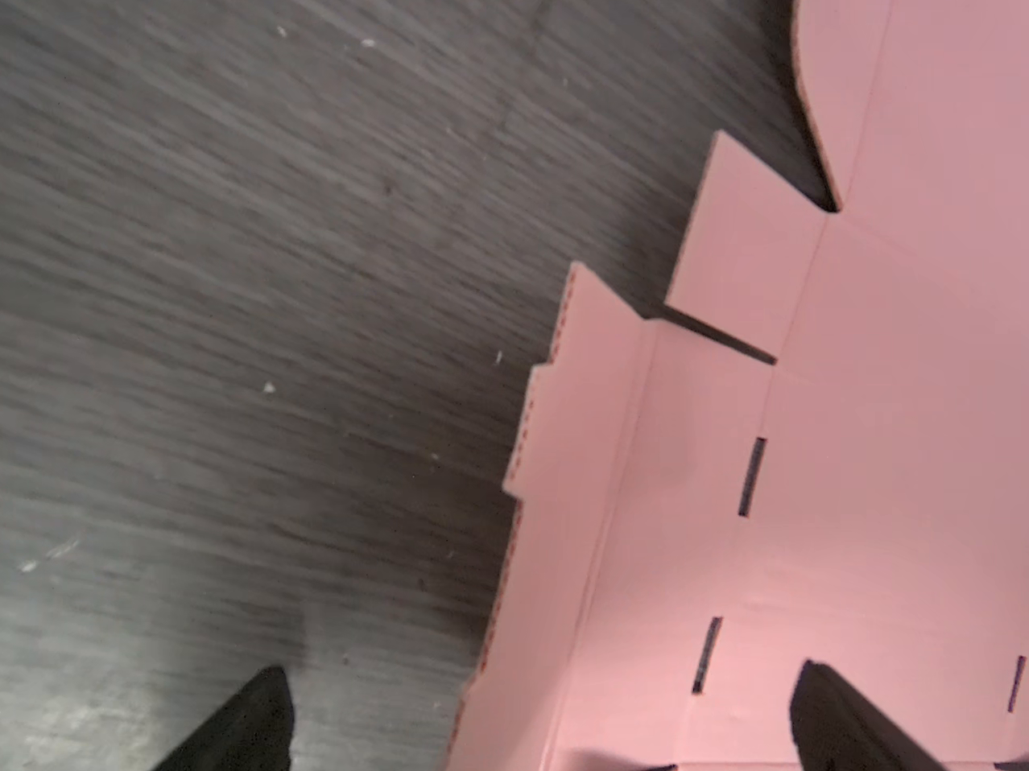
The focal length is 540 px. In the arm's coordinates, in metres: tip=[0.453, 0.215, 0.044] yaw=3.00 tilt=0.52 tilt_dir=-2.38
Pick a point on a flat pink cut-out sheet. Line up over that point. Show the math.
Flat pink cut-out sheet: pixel (938, 399)
Going straight down, the gripper lands at: (500, 616)
Gap right in the picture ~ 0.140 m
Gap up in the picture ~ 0.040 m
Picture right, in the arm's axes = (cos(yaw), sin(yaw)) = (cos(3.00), sin(3.00)) = (-0.990, 0.141)
Picture up, in the arm's axes = (-sin(yaw), cos(yaw)) = (-0.141, -0.990)
Move = gap right * picture right + gap up * picture up = 0.140 * (-0.990, 0.141) + 0.040 * (-0.141, -0.990) = (-0.144, -0.020) m
Target = tip + move = (0.453, 0.215) + (-0.144, -0.020) = (0.309, 0.195) m
Distance to move = sqrt((-0.144)**2 + (-0.020)**2) = 0.145 m
Already lined up (within 0.02 m)? 0.145 >= 0.02, so no
